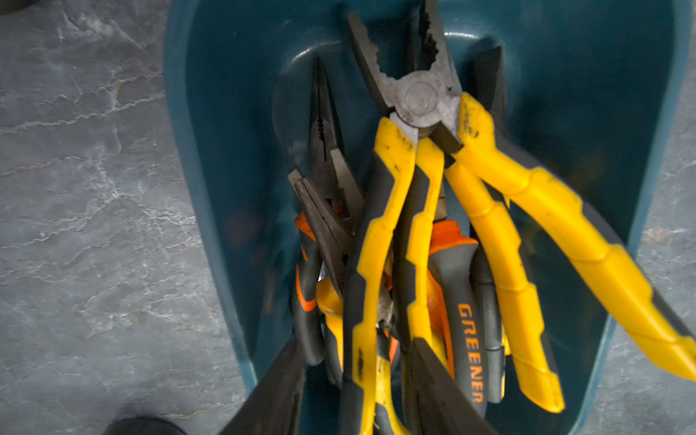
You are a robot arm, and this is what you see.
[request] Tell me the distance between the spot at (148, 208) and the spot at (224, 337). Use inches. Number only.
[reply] 3.7
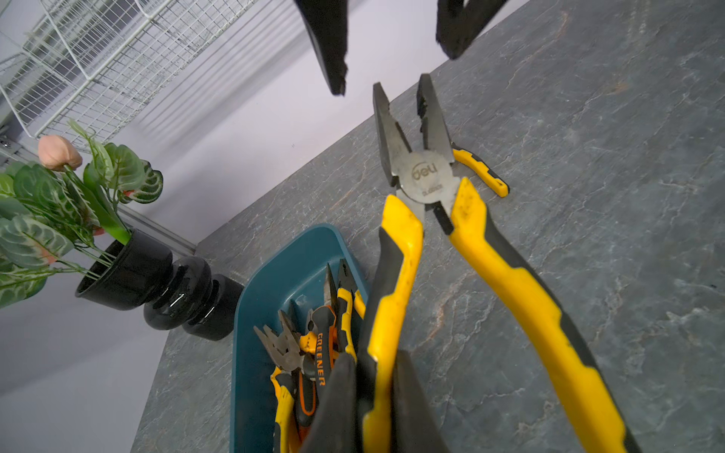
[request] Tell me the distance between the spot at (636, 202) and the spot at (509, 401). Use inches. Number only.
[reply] 7.6
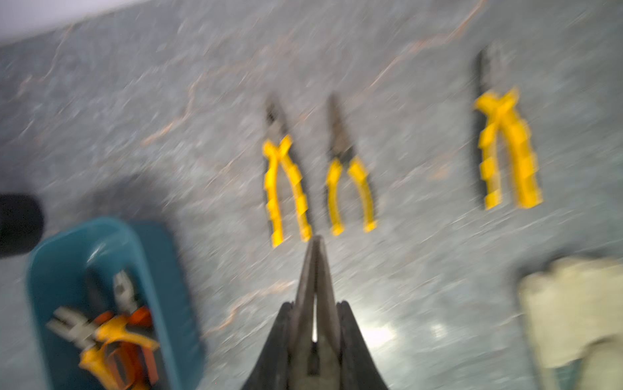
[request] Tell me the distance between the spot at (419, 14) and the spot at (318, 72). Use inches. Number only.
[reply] 5.5
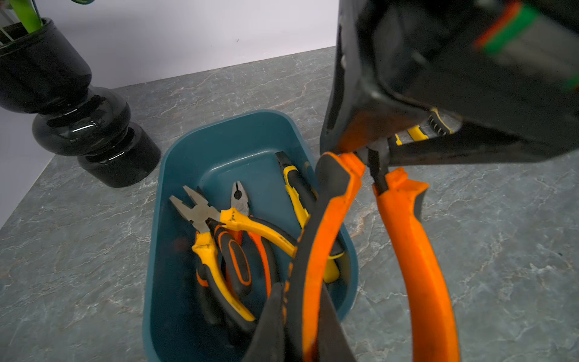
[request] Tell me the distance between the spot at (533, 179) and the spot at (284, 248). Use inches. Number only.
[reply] 12.2
